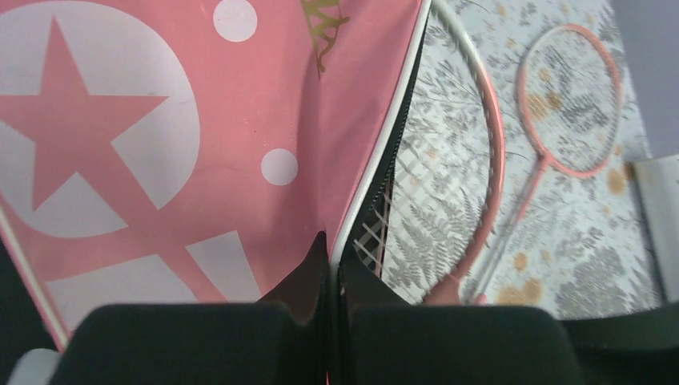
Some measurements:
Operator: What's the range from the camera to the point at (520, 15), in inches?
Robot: The camera is separated from the point at (520, 15) by 18.7 inches.
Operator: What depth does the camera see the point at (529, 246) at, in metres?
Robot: The camera is separated from the point at (529, 246) by 0.422 metres.
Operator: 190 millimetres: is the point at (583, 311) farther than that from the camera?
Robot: yes
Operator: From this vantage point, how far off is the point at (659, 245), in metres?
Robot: From the lens, the point at (659, 245) is about 0.514 metres away.
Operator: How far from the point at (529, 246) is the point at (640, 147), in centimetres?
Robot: The straight-line distance between the point at (640, 147) and the point at (529, 246) is 30.7 centimetres.
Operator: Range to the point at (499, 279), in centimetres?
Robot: Along the camera's viewing axis, the point at (499, 279) is 39.6 centimetres out.
